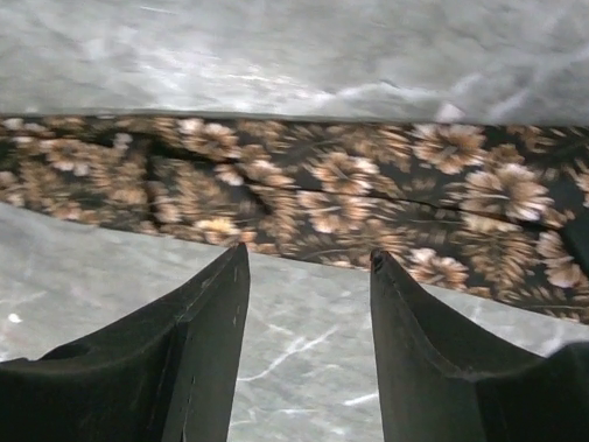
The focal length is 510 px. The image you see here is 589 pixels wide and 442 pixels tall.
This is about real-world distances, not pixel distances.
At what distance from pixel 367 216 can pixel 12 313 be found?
28.7cm

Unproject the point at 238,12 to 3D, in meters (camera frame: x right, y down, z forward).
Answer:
(-0.021, -0.078, 0.187)

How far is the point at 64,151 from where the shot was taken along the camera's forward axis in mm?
253

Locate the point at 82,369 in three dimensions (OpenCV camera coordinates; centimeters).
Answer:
(-2.4, 1.7, 6.0)

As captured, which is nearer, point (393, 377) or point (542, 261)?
point (393, 377)

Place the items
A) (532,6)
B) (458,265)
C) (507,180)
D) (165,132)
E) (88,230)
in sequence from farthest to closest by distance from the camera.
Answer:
(88,230), (165,132), (458,265), (507,180), (532,6)

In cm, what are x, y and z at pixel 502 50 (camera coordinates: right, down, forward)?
(6.8, -5.6, 15.9)

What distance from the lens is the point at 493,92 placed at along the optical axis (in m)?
0.168

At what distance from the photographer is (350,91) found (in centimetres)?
18.7

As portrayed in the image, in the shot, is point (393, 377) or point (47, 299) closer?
point (393, 377)

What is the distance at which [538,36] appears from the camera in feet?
0.502

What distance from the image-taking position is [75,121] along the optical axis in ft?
0.804

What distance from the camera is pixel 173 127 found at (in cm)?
22.4

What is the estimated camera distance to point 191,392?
3.46 inches

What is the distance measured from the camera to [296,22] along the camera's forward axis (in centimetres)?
18.1

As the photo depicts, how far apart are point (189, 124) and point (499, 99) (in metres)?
0.126

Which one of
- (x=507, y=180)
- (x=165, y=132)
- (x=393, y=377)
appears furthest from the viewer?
(x=165, y=132)

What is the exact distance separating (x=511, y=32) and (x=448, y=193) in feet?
0.200

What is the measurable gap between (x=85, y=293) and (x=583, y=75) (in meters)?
0.292

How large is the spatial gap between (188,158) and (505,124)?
136mm

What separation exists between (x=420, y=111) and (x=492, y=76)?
2.8 cm

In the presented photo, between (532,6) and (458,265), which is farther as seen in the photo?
(458,265)

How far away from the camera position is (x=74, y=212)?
0.271m
